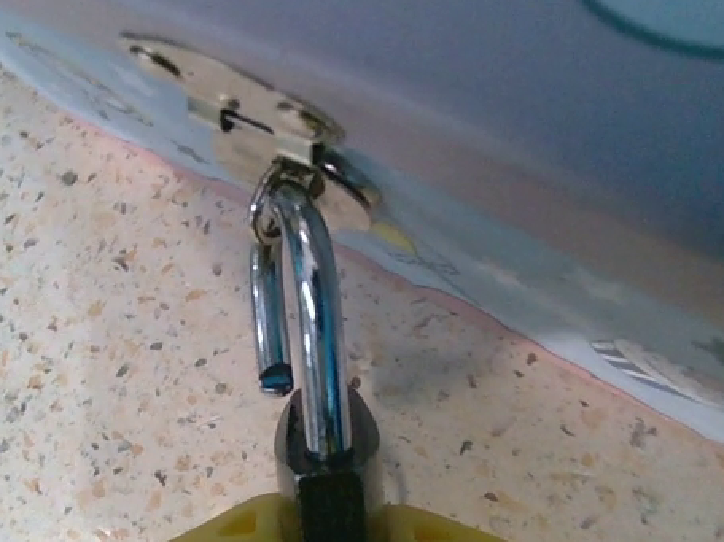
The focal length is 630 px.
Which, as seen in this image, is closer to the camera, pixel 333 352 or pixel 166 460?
pixel 333 352

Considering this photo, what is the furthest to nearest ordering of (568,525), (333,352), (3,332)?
(3,332) > (568,525) > (333,352)

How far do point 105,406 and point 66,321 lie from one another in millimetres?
20

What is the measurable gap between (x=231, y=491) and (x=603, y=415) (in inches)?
2.59

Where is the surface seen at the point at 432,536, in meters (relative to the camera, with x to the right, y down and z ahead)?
(0.009, 0.034, 0.079)

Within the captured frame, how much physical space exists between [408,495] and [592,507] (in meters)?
0.03

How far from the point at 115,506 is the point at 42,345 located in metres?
0.04

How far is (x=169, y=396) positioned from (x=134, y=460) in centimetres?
1.4

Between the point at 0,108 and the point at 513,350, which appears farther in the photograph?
the point at 0,108

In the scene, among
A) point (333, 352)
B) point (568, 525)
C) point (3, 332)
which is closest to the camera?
point (333, 352)

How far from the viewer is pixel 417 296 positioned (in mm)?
113

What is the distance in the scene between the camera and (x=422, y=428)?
0.11 metres

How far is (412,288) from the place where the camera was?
114mm

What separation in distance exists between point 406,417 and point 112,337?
6.0cm

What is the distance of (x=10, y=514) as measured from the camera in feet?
0.38

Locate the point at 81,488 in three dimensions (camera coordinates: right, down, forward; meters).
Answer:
(-0.053, 0.042, 0.114)

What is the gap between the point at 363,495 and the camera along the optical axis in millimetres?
66

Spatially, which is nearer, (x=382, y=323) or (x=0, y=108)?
(x=382, y=323)

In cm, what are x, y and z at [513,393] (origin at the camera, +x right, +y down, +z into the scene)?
(2.6, 2.1, 10.6)

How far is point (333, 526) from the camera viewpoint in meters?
0.07

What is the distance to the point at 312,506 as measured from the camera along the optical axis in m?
0.07

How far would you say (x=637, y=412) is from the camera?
10.2 centimetres

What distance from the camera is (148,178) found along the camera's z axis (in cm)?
12.9
